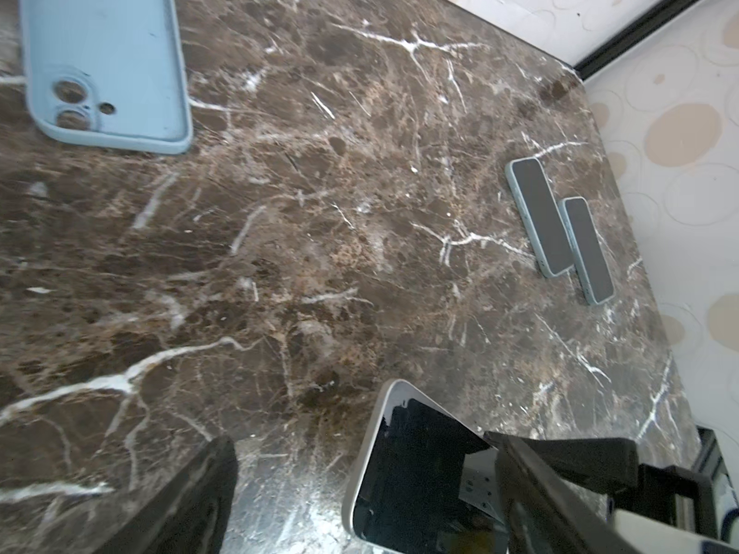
Q1. Relative to my gripper, is the light blue phone case located at (99, 49) on the left or the right?
A1. Left.

Q2. In the eye-in-hand camera, how far vertically is the light blue phone case located at (99, 49) from the gripper's approach line?
A2. 0.119 m up.

Q3. Would the gripper still be short of the light blue phone case located at (99, 49) after advancing 0.075 m in the direction it points?
A3. Yes.

